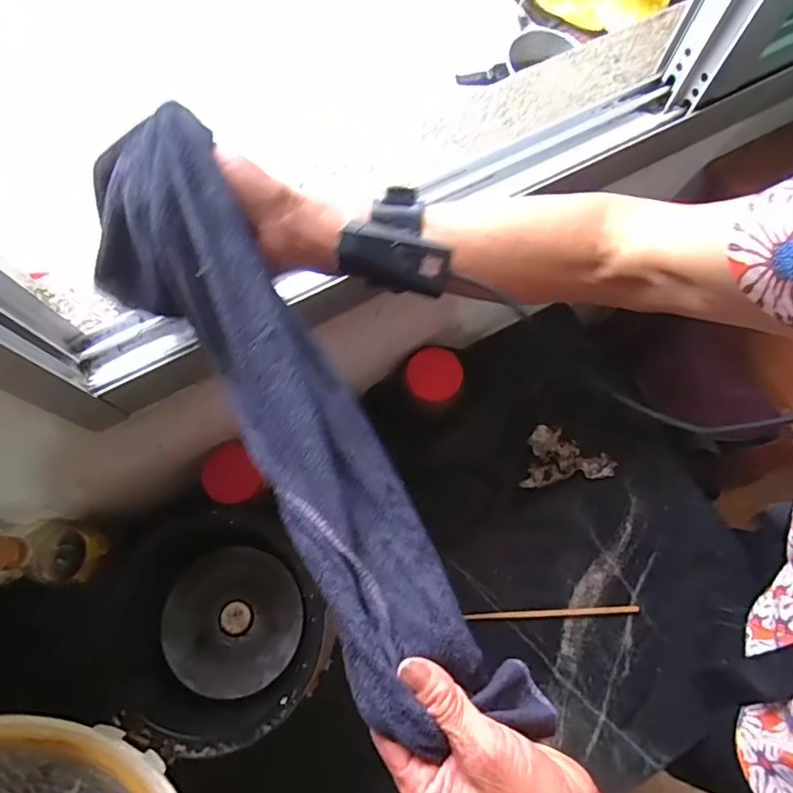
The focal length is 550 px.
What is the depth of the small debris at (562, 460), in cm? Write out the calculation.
Edges: (529, 464), (617, 463)
Physical span ~ 12.6 cm
Span in pixels = sqrt((617 - 529)**2 + (464 - 463)**2) = 88 px
Depth = focal length * physical span / span in pixels = 550 * 12.6 / 88 = 78.8 cm
